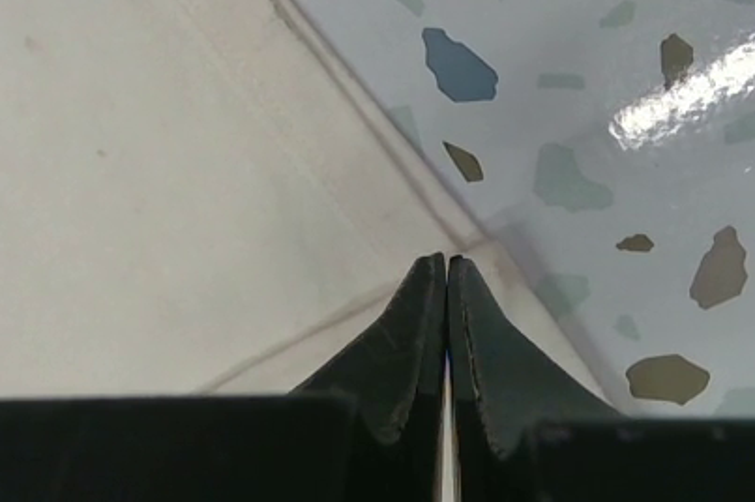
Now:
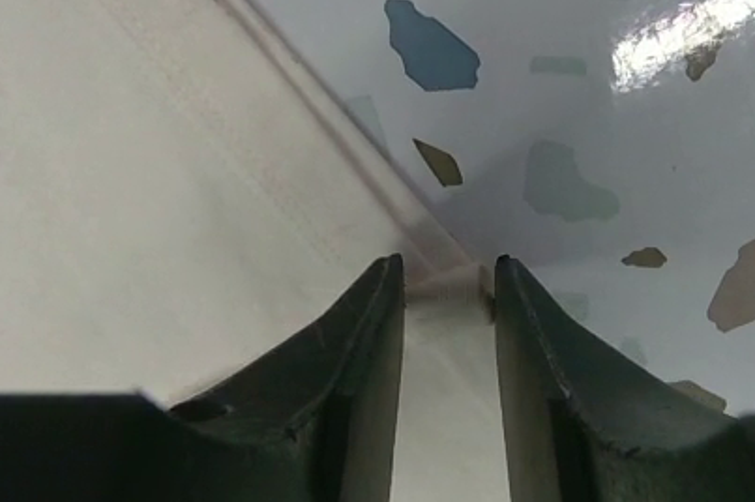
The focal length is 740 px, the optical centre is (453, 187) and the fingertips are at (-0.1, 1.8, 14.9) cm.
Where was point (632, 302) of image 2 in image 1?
[626, 283]
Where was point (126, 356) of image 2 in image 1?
[198, 333]
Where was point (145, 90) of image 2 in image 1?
[229, 100]
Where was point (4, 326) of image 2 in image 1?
[96, 306]
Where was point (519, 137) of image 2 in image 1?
[530, 140]
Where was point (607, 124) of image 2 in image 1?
[601, 130]
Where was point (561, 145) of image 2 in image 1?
[563, 147]
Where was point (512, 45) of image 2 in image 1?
[523, 65]
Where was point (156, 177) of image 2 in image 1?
[233, 173]
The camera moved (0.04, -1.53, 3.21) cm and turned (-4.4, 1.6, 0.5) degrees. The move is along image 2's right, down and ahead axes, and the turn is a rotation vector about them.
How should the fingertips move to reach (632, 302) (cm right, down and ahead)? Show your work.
In image 1: (626, 283)
Lens distortion: small
With the camera's turn undone = (626, 283) rotated by (4.4, -1.6, -0.5) degrees = (604, 224)
Disparity in y = 224 - 302 = -78 px
Pixels from centre = 224 - 187 = 37 px
Depth = (focal length * move down - pixels from centre * move ahead) / disparity = (740 * (-1.53) - 37 * 3.21) / (-78) = (-1132.2 - 118.77) / (-78) = -1250.97 / (-78) = 16.0 cm
Right of the camera = (x - centre x) * depth / focal length = (632 - 453) * 16.0 / 740 = 3.9 cm
Down from the camera = (y - centre y) * depth / focal length = (302 - 187) * 16.0 / 740 = 2.5 cm
From the fingertips = (right, down, depth) - fingertips = (3.9, 2.5, 16.0) - (-0.1, 1.8, 14.9) = (4.0, 0.7, 1.1) cm
Between the fingers? maybe
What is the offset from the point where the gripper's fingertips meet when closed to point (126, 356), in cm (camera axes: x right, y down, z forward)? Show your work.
In image 1: (198, 333)
Lens distortion: small
With the camera's turn undone = (198, 333) rotated by (4.4, -1.6, -0.5) degrees = (179, 278)
Disparity in y = 278 - 356 = -78 px
Pixels from centre = 278 - 187 = 91 px
Depth = (focal length * move down - pixels from centre * move ahead) / disparity = (740 * (-1.53) - 91 * 3.21) / (-78) = (-1132.2 - 292.11) / (-78) = -1424.31 / (-78) = 18.3 cm
Right of the camera = (x - centre x) * depth / focal length = (126 - 453) * 18.3 / 740 = -8.1 cm
Down from the camera = (y - centre y) * depth / focal length = (356 - 187) * 18.3 / 740 = 4.2 cm
From the fingertips = (right, down, depth) - fingertips = (-8.1, 4.2, 18.3) - (-0.1, 1.8, 14.9) = (-8.0, 2.4, 3.4) cm
Between the fingers? no
